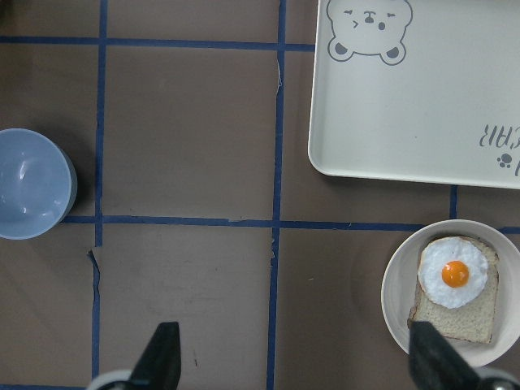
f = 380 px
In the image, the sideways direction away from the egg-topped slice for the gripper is left.
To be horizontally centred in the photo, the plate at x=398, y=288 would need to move left.
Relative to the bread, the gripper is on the left.
